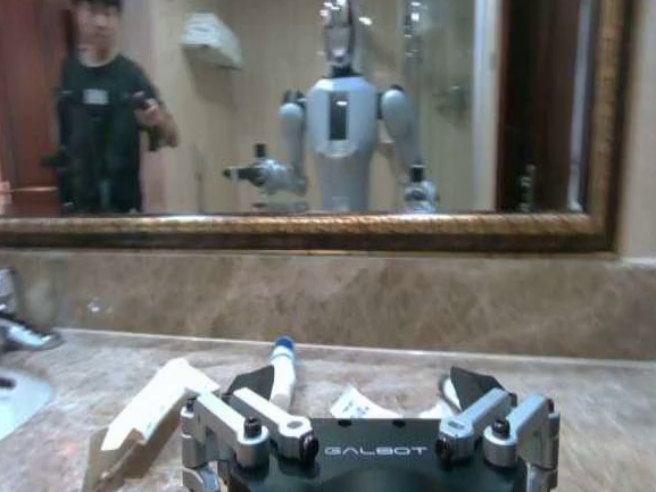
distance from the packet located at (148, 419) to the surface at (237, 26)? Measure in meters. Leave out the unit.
2.981
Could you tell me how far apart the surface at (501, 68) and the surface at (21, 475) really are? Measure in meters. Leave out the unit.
1.723
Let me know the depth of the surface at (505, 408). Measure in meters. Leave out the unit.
0.141
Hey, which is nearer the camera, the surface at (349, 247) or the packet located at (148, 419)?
packet located at (148, 419)
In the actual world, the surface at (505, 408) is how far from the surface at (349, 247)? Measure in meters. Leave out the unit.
0.492
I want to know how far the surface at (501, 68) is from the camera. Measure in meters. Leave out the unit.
1.539
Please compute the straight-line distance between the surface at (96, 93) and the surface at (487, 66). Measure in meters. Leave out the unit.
1.852
